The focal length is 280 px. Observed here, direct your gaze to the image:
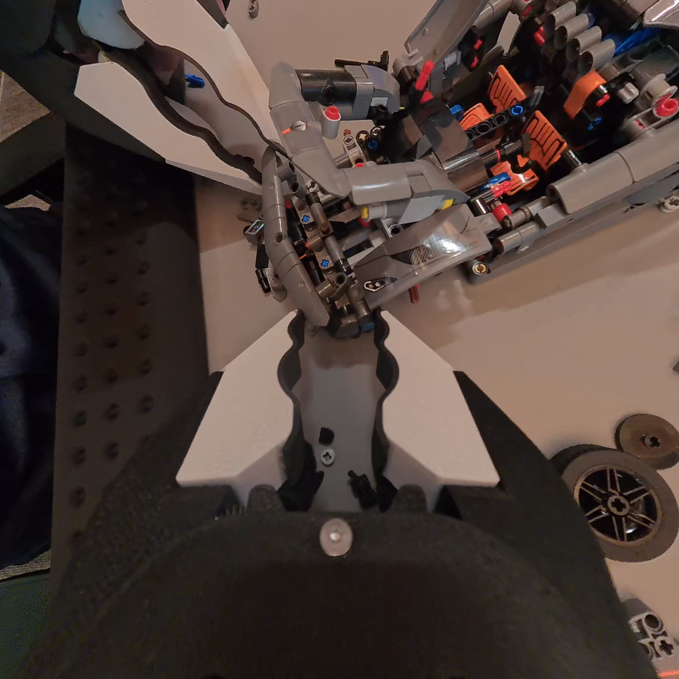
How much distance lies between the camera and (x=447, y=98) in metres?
0.152

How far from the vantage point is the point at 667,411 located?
0.429 ft

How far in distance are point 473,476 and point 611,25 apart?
17.4cm

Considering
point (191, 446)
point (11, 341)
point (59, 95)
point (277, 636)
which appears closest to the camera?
point (277, 636)

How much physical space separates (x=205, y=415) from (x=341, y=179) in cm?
8.6

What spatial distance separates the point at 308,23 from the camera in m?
0.223

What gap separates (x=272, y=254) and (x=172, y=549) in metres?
0.128

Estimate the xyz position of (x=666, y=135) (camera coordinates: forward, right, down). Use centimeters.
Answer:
(10.7, 12.3, -7.7)

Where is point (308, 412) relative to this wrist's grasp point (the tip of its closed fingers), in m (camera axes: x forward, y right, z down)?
(0.012, -0.019, 0.057)

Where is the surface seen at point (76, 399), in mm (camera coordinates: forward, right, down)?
(172, -159, 36)

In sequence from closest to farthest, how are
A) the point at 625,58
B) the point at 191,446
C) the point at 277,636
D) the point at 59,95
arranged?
the point at 277,636 < the point at 191,446 < the point at 625,58 < the point at 59,95

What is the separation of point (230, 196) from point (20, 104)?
2.280m

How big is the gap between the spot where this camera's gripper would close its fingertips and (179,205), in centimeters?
14.4

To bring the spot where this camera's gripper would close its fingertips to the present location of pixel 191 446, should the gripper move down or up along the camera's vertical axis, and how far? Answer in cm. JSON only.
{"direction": "down", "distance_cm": 4.1}

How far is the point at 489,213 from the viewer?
0.395 ft

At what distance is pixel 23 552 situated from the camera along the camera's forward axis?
0.761 feet

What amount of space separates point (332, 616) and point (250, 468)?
3.2cm

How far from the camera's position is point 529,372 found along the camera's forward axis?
0.146m

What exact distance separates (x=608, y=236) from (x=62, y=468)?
32.9cm

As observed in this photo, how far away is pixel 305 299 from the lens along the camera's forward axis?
0.135m

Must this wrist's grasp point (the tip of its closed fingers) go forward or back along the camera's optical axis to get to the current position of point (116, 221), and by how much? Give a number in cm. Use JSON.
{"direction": "forward", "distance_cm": 4.2}

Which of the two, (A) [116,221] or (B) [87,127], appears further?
(A) [116,221]

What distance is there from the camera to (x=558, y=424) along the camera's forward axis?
0.455 feet

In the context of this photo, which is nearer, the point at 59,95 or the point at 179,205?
the point at 59,95

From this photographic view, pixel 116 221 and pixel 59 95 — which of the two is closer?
pixel 59 95

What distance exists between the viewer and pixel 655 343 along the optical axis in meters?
0.137

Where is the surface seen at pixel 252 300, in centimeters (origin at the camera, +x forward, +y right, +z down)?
(18.6, -5.7, -2.6)
